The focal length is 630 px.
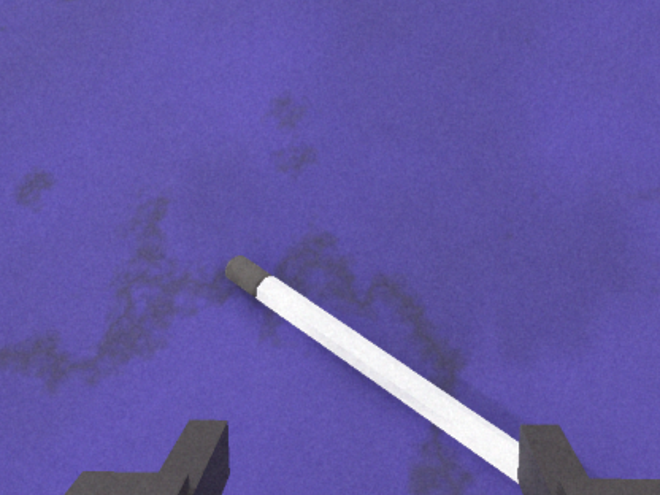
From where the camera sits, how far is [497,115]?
0.200 metres

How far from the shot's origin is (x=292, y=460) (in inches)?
6.48

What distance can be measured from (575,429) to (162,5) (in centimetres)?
21.6

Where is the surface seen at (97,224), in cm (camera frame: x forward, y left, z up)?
(21.1, 7.6, 0.8)

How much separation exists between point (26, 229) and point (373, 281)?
0.119 meters

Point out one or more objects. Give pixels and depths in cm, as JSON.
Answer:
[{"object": "pencil", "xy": [379, 367], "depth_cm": 16.3}]

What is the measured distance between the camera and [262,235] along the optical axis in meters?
0.197

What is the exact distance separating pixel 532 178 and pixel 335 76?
0.258 feet

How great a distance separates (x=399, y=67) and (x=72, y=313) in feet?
0.436

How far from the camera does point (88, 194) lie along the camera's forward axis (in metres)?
0.218

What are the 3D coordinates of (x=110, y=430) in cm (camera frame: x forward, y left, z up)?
(17.8, 6.0, -5.0)

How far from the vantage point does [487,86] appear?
206 millimetres

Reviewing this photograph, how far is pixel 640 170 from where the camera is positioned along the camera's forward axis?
0.182 meters

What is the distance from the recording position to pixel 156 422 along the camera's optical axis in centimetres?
17.7

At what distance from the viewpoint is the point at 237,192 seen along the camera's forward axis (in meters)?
0.206
